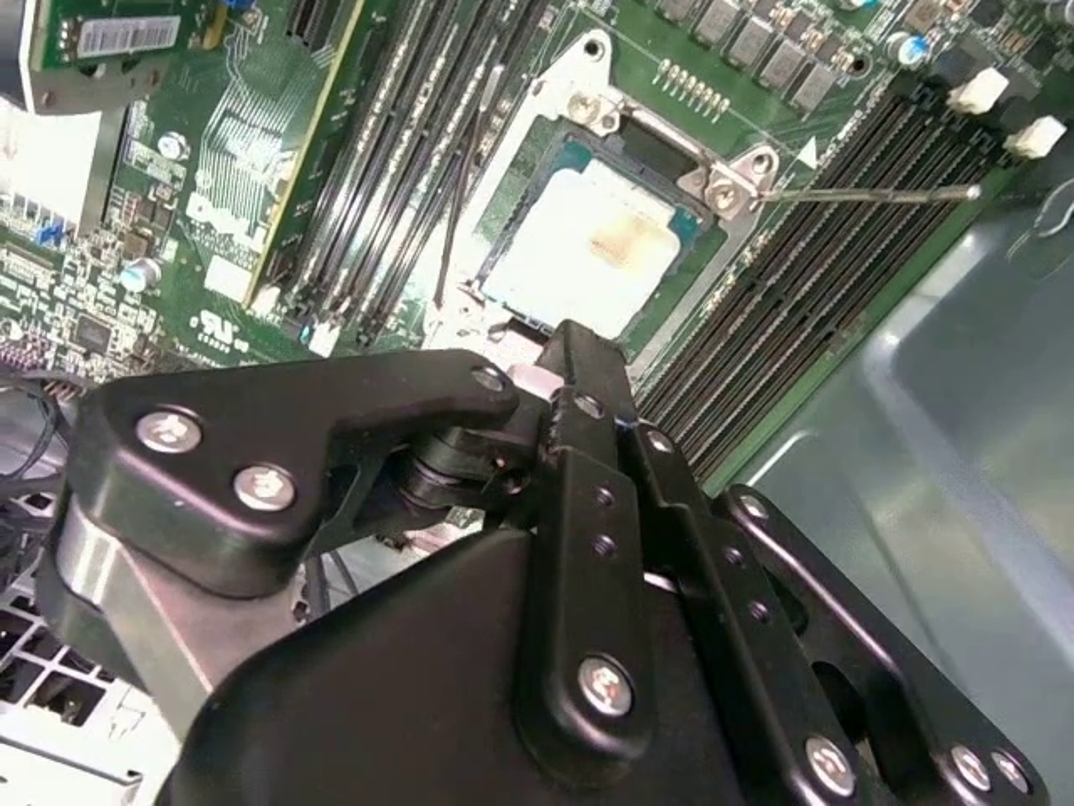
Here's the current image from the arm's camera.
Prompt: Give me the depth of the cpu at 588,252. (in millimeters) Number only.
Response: 195

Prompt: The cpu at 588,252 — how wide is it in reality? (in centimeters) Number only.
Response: 4.4

